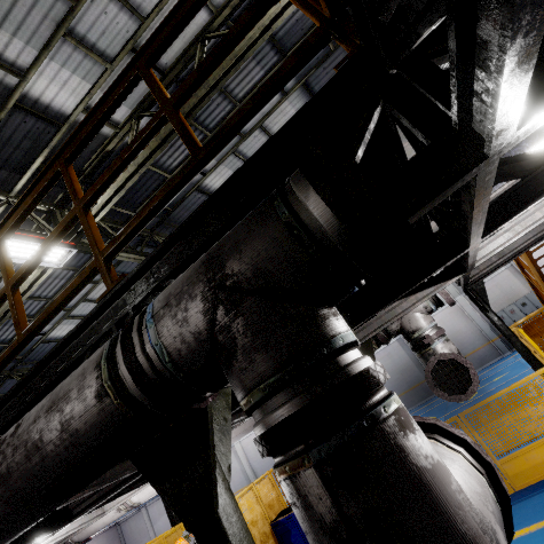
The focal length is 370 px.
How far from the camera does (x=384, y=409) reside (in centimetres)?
117

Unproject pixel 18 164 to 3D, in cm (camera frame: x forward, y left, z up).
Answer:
(643, 477, 204)

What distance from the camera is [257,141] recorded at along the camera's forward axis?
953 centimetres

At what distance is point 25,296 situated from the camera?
7835 mm

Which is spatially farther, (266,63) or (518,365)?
(518,365)

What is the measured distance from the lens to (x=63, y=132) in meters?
6.31

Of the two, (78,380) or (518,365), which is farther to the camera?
(518,365)

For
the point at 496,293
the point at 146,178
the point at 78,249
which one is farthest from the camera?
the point at 496,293

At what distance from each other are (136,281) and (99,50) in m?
5.33

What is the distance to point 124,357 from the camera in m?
1.46

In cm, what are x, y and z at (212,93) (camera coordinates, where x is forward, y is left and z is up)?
(606, 104, 311)

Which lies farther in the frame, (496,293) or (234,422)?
(496,293)

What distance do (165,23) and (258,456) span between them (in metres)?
31.6

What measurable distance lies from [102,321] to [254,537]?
9900 mm

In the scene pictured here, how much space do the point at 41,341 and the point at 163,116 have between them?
12.4m

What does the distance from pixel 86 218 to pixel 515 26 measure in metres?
2.55

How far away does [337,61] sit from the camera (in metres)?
8.67

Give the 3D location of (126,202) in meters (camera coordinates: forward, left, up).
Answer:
(8.77, 3.64, 1.76)

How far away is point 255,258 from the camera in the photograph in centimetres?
125

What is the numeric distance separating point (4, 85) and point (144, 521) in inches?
1533

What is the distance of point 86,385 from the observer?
1568 millimetres

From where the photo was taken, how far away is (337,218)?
1.14 metres

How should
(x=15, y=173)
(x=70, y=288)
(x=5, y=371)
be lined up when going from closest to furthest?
(x=70, y=288), (x=15, y=173), (x=5, y=371)
